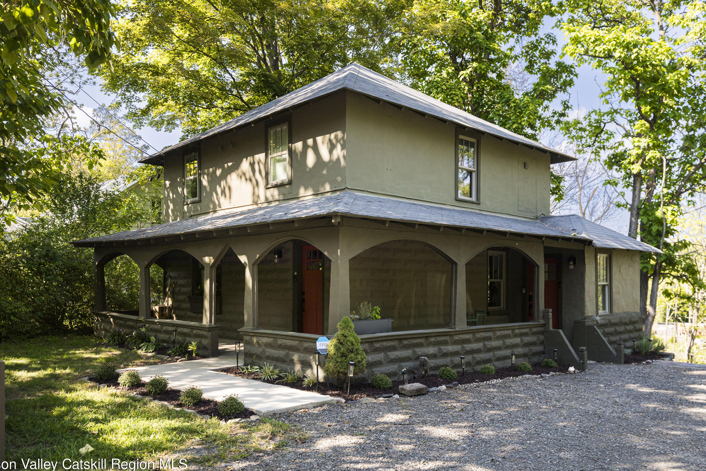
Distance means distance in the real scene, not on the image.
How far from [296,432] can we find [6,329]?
12055 millimetres

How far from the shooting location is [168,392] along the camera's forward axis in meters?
8.03

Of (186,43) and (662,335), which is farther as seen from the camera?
(662,335)

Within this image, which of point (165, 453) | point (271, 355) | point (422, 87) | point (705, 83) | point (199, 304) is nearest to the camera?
point (165, 453)

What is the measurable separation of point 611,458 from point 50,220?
18.4 metres

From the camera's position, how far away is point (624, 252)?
1541cm

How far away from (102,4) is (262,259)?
6430mm

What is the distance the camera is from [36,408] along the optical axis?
703 cm

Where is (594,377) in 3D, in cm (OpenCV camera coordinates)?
(497, 293, 1073)

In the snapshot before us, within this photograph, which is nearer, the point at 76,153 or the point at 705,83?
the point at 76,153

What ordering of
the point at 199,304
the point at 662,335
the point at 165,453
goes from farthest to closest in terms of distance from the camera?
1. the point at 662,335
2. the point at 199,304
3. the point at 165,453

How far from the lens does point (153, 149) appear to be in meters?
19.8

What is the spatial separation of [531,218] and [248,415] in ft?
35.2

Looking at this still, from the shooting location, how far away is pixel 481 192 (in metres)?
13.2

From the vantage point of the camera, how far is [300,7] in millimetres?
19082

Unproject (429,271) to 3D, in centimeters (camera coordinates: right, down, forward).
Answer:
(200, 94, 1350)

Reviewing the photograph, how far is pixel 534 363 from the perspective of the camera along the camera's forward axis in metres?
12.1

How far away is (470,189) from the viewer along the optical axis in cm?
1315

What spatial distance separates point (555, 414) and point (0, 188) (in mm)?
9420

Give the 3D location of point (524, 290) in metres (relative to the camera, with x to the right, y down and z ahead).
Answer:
(5.09, 1.63, 15.38)

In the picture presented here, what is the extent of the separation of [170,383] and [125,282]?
1047 centimetres

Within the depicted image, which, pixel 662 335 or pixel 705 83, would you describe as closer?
pixel 705 83

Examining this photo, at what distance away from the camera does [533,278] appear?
1517 cm
